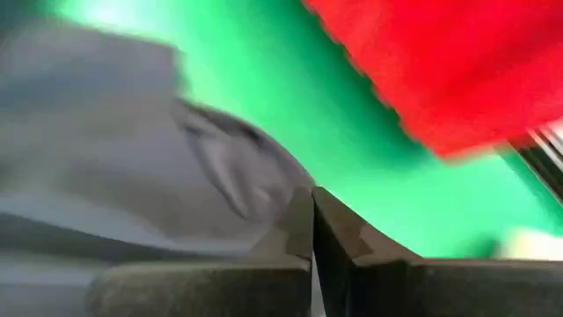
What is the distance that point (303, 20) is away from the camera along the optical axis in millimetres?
250

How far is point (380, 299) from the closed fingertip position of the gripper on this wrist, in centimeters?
6.3

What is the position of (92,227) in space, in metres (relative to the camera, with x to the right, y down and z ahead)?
(-0.114, 0.042, 0.172)

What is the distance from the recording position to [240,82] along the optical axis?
224 mm

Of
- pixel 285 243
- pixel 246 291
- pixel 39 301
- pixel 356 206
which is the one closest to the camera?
pixel 246 291

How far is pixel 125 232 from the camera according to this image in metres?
0.175

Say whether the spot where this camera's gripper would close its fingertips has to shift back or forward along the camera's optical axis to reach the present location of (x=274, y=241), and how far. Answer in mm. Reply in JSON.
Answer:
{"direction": "back", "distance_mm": 44}

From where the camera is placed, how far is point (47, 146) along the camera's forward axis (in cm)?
18.0

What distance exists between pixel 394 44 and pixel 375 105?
0.064 metres

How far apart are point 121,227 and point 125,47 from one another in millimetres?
125

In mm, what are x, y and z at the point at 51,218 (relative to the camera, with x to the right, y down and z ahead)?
(-135, 36, 166)

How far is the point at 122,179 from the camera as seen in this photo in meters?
0.180

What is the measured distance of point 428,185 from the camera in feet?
0.774

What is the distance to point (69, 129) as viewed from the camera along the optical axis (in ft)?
0.609

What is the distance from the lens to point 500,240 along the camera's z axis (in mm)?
238

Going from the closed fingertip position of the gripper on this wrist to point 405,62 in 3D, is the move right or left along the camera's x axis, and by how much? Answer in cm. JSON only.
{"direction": "right", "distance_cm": 7.4}

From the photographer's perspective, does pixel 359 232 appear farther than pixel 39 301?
No

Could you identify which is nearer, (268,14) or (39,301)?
(39,301)

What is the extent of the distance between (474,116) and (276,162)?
135 mm

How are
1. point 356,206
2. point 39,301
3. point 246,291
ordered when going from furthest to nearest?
point 356,206, point 39,301, point 246,291

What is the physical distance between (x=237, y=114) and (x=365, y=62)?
0.342 feet

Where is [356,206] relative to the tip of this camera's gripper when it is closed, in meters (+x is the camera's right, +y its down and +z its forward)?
(0.048, 0.018, 0.109)

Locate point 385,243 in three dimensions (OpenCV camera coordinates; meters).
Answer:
(0.024, 0.019, 0.064)

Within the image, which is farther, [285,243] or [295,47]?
[295,47]

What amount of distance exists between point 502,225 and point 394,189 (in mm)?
105

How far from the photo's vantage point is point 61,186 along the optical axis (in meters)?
0.174

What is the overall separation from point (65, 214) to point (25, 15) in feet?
0.455
